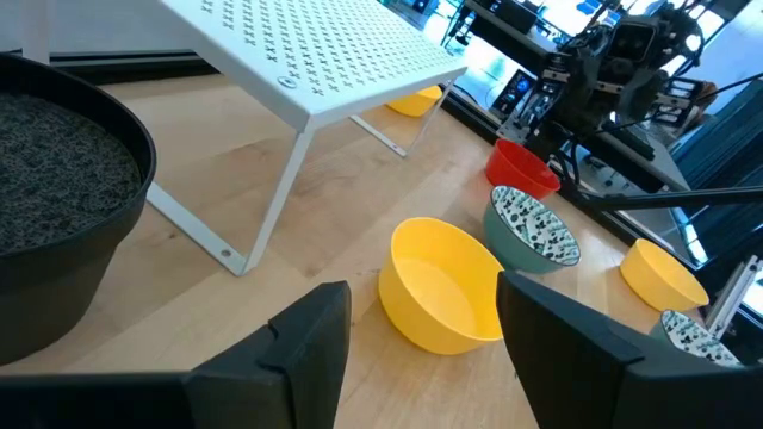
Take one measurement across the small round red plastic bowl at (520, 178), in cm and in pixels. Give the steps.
True size ≈ 12.3 cm
Edge pixels: (490, 158), (560, 187)
Apparent size = √((560 − 490)² + (187 − 158)²) = 76 px
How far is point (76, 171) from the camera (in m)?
0.168
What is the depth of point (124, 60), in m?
0.354
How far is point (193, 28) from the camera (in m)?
0.202
